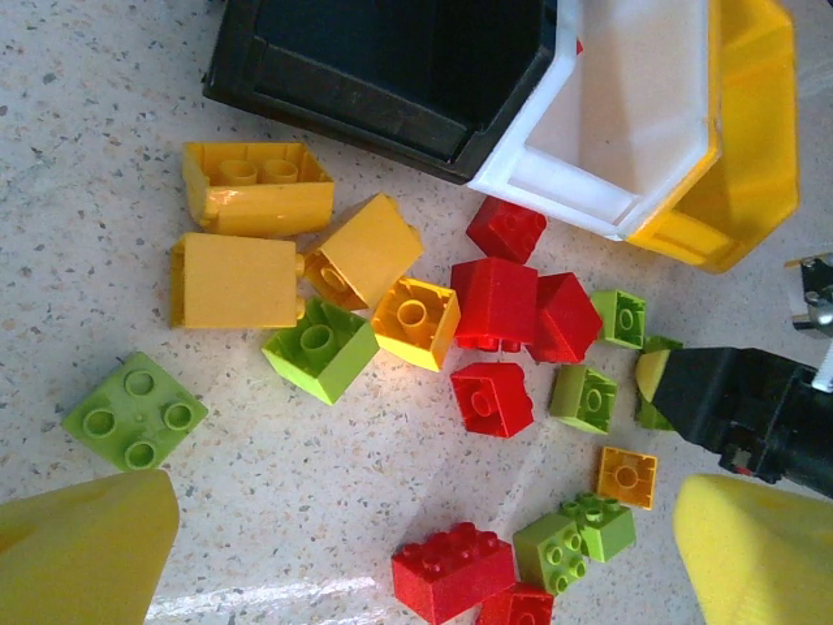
(1) Which direction should the block at <134, 419> be nudged, left or right, to bring it sideways toward the lime brick at <319, 354> in the picture?
Solution: right
(2) When pixel columns are numbered from the right, which object has the smaller column index, the lime brick at <319, 354> or the block at <134, 419>?
Solution: the lime brick
